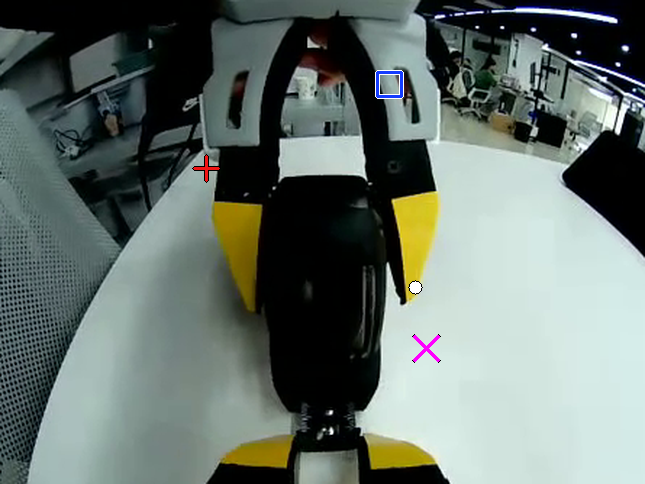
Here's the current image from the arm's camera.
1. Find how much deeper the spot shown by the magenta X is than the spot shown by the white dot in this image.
2.0 cm
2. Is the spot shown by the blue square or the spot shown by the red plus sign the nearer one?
the spot shown by the blue square
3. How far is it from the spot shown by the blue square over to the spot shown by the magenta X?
13.2 cm
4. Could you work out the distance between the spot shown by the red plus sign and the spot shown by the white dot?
33.6 cm
